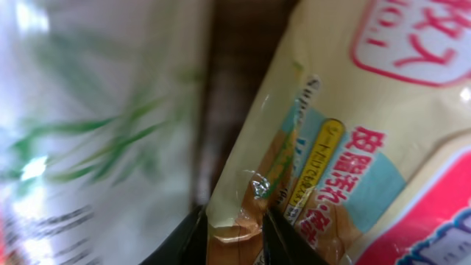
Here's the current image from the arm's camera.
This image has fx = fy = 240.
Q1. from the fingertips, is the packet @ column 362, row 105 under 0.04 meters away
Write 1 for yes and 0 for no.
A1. 0

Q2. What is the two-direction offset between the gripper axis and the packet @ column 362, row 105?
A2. right 0.046 meters; up 0.045 meters

